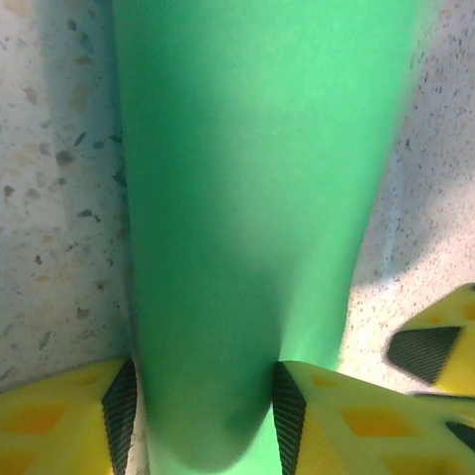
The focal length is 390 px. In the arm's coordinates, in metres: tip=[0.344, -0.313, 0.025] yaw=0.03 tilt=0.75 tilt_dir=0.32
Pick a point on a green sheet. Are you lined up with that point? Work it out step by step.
Green sheet: pixel (241, 207)
Spot straight below the gripper: (200, 376)
Offset right in the image ≈ 0.008 m
Offset up in the image ≈ 0.042 m
Image right, in the arm's axes = (cos(yaw), sin(yaw)) = (cos(0.03), sin(0.03)) = (1.000, 0.030)
Image up, in the arm's axes = (-sin(yaw), cos(yaw)) = (-0.030, 1.000)
Move = offset right × image right + offset up × image up = 0.008 × (1.000, 0.030) + 0.042 × (-0.030, 1.000) = (0.007, 0.042) m
Goal = tip + move = (0.344, -0.313) + (0.007, 0.042) = (0.351, -0.271) m
Distance to move = √(0.007² + 0.042²) = 0.043 m
Lined up (within 0.02 m)? 0.043 ≥ 0.02, so no
